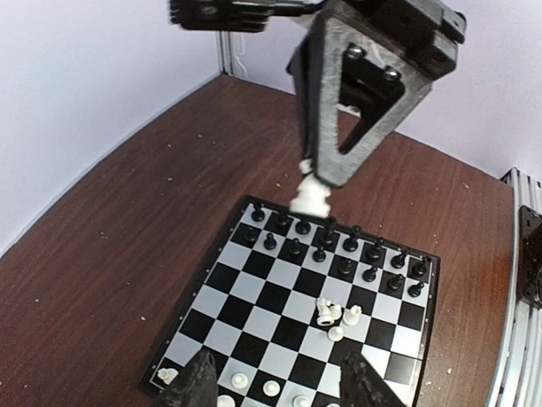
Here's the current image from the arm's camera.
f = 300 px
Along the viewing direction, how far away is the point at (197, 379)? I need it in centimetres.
The depth of the point at (197, 379) is 7.1 cm.

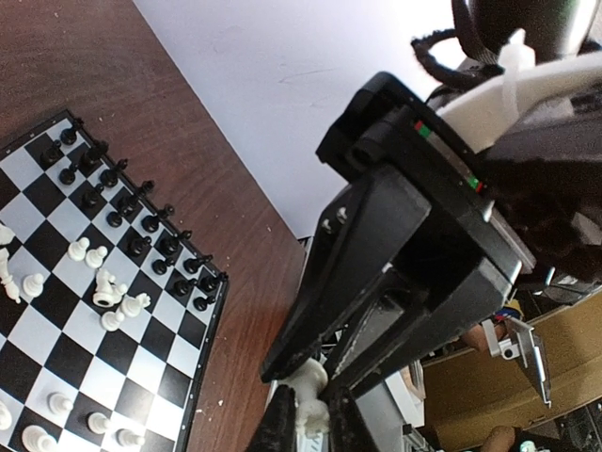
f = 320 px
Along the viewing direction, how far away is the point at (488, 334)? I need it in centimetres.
The depth of the point at (488, 334) is 75.6 cm.

